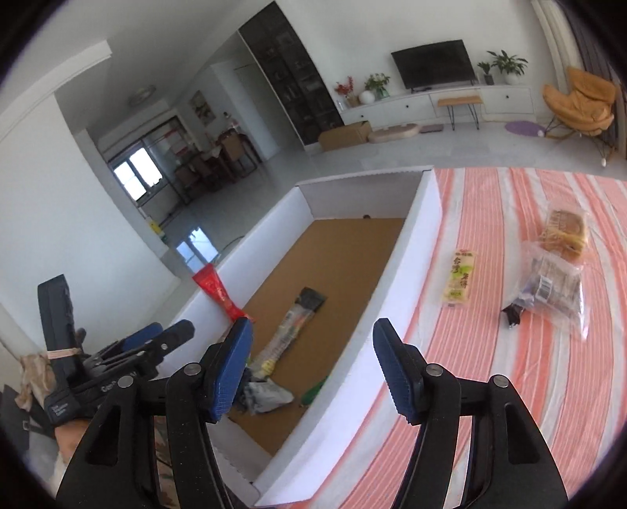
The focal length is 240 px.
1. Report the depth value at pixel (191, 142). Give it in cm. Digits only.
449.9
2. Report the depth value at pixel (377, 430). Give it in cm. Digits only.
20.3
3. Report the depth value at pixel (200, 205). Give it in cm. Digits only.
402.3
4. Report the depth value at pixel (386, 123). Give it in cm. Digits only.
247.0
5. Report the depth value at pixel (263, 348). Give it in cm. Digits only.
35.4
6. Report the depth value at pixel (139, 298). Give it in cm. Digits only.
158.9
